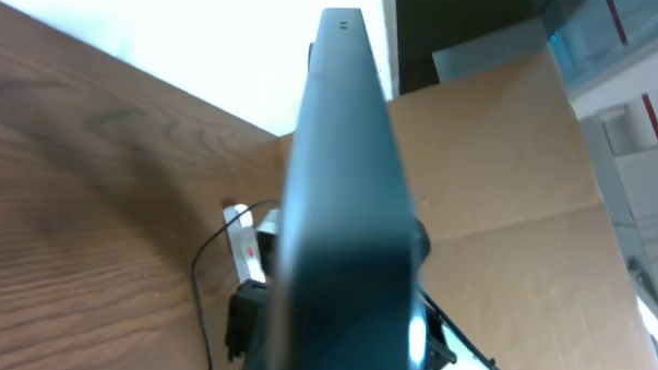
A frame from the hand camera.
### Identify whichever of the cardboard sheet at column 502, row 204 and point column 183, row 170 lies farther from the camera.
The cardboard sheet at column 502, row 204

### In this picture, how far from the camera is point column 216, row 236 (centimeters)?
59.1 cm

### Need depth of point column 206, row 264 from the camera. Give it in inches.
21.4 in

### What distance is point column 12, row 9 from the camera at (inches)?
13.5 in

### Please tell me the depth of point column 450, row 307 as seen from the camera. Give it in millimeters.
913 mm

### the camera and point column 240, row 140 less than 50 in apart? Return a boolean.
True

